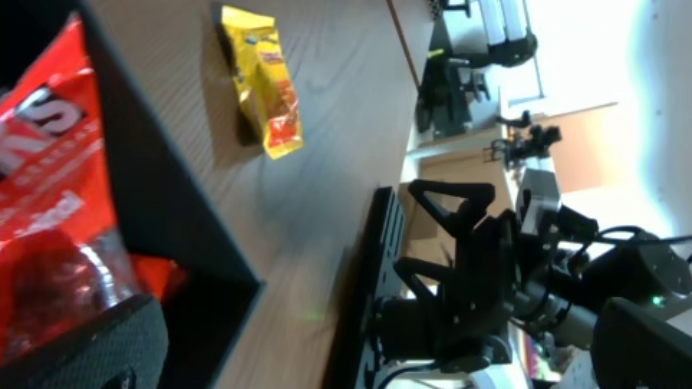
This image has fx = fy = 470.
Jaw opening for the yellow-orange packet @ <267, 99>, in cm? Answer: 4.4 cm
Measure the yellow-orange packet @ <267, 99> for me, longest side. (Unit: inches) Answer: 4.8 in
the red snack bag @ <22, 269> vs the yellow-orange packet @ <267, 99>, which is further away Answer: the yellow-orange packet
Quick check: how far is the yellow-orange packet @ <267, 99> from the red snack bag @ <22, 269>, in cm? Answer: 23.2 cm
